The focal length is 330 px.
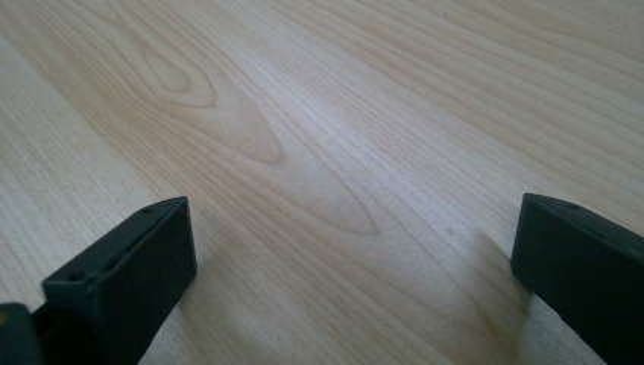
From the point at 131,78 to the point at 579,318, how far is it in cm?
15.7

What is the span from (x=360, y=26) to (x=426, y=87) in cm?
4.1

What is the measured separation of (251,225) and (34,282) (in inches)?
2.50

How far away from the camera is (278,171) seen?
0.110 m

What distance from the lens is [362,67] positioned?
0.428 feet

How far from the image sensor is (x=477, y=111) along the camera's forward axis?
0.120 m

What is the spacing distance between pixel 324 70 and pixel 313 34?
2.2 cm

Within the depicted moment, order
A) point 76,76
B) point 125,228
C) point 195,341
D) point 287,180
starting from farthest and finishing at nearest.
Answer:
point 76,76, point 287,180, point 195,341, point 125,228

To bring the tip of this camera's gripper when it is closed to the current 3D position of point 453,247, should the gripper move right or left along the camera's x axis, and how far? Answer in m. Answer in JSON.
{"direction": "right", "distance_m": 0.030}

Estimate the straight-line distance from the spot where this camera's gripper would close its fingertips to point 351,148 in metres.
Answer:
0.018

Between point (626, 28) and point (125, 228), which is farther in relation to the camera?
point (626, 28)

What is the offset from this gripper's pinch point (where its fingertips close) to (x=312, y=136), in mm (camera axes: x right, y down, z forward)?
(-12, -23, 4)

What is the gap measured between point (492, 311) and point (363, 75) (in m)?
0.091

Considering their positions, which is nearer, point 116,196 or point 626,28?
point 116,196

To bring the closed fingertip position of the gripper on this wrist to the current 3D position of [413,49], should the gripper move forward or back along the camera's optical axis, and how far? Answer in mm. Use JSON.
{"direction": "forward", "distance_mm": 22}

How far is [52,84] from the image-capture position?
129 millimetres

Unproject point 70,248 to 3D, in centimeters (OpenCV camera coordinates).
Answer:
(-7.6, 2.0, 9.9)

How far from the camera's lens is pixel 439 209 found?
10.3 cm

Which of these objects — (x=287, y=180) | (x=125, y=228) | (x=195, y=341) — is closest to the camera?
(x=125, y=228)

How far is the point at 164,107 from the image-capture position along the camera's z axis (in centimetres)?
12.3

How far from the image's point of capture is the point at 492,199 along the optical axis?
10.4 cm

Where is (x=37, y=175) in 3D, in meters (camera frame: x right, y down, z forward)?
(-0.095, -0.002, 0.110)

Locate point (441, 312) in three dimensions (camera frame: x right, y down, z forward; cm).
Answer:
(3.3, 3.5, 8.9)

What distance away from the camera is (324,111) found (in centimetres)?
12.1

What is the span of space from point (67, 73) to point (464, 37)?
162 millimetres

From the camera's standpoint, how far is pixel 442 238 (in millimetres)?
99

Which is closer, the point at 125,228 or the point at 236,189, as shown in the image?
the point at 125,228
